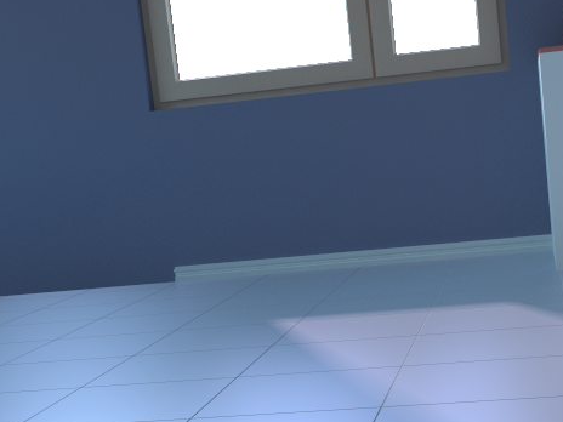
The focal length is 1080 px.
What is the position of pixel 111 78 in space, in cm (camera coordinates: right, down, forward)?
(-70, -54, 453)

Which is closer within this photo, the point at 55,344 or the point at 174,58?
the point at 55,344

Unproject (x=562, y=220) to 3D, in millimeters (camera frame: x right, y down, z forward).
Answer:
(946, 30, 3580)

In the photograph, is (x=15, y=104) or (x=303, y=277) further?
(x=15, y=104)

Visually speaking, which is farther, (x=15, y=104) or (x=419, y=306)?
(x=15, y=104)

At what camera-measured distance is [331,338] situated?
284cm

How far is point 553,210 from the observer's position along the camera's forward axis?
3.58 metres

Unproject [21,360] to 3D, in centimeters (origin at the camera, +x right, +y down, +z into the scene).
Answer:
(-73, 42, 305)

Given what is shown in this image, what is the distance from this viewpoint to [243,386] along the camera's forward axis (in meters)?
2.39

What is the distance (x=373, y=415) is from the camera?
2.01m

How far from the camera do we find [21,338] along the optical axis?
3.46 metres

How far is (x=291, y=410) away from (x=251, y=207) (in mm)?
2356

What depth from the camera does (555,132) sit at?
3562 millimetres

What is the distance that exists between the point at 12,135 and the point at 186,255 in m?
0.90

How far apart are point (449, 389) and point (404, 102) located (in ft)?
7.46

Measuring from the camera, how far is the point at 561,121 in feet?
11.7

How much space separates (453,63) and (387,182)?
0.53 meters

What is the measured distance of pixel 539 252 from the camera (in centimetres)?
414

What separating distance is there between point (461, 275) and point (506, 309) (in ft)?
2.55

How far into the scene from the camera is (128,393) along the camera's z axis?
8.07 ft

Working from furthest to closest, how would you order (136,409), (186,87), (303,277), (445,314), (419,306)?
1. (186,87)
2. (303,277)
3. (419,306)
4. (445,314)
5. (136,409)

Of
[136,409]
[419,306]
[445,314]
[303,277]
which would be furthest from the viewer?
[303,277]

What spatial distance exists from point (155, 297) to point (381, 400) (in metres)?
2.09
